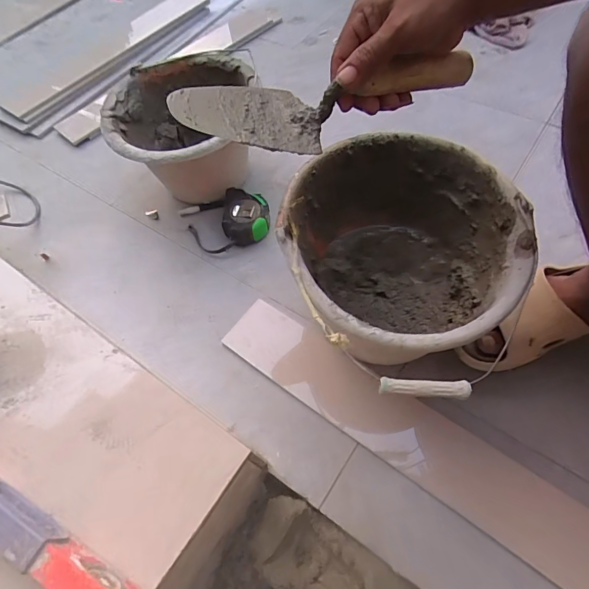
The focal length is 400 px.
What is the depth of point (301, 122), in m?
0.344
